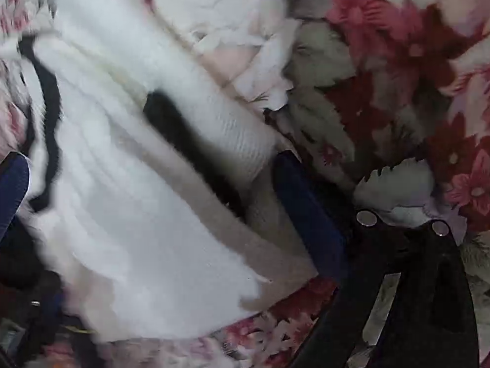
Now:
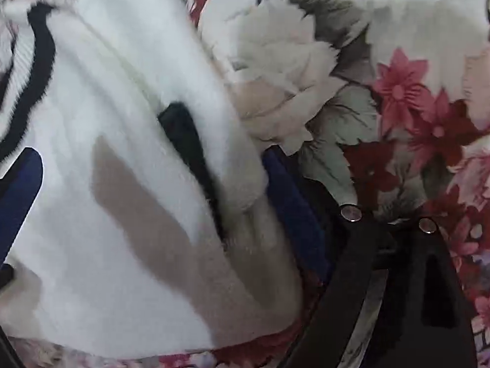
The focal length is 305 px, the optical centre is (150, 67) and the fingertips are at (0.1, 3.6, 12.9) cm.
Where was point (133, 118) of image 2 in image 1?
[124, 117]
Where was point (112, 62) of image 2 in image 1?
[93, 70]
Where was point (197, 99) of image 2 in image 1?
[174, 81]
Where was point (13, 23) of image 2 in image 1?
[14, 60]
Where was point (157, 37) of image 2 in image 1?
[122, 33]
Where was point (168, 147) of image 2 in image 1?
[159, 136]
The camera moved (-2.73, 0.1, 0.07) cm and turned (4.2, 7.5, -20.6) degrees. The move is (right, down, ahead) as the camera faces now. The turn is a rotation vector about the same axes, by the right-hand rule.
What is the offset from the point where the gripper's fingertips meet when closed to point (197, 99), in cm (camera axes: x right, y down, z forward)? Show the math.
Same point in image 1: (174, 81)
Lens distortion: small
With the camera's turn undone = (174, 81) rotated by (-4.2, -7.5, 20.6) degrees = (124, 104)
Disparity in x = 124 - 197 = -73 px
Pixels from centre = 124 - 150 = -26 px
Depth = (focal length * move right - pixels from centre * move ahead) / disparity = (305 * (-2.73) - (-26) * 0.07) / (-73) = (-832.65 - (-1.82)) / (-73) = -830.83 / (-73) = 11.4 cm
Right of the camera = (x - centre x) * depth / focal length = (197 - 150) * 11.4 / 305 = 1.8 cm
Down from the camera = (y - centre y) * depth / focal length = (99 - 67) * 11.4 / 305 = 1.2 cm
Offset = (right, down, depth) - fingertips = (1.8, 1.2, 11.4) - (0.1, 3.6, 12.9) = (1.7, -2.4, -1.5) cm
Would the fingertips close on that exact spot? no
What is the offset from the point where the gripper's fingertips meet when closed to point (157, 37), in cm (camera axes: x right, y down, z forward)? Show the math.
Same point in image 1: (122, 33)
Lens distortion: small
With the camera's turn undone = (122, 33) rotated by (-4.2, -7.5, 20.6) degrees = (92, 40)
Disparity in x = 92 - 157 = -65 px
Pixels from centre = 92 - 150 = -58 px
Depth = (focal length * move right - pixels from centre * move ahead) / disparity = (305 * (-2.73) - (-58) * 0.07) / (-65) = (-832.65 - (-4.06)) / (-65) = -828.59 / (-65) = 12.7 cm
Right of the camera = (x - centre x) * depth / focal length = (157 - 150) * 12.7 / 305 = 0.3 cm
Down from the camera = (y - centre y) * depth / focal length = (37 - 67) * 12.7 / 305 = -1.2 cm
Offset = (right, down, depth) - fingertips = (0.3, -1.2, 12.7) - (0.1, 3.6, 12.9) = (0.2, -4.8, -0.2) cm
Would the fingertips close on that exact spot? no
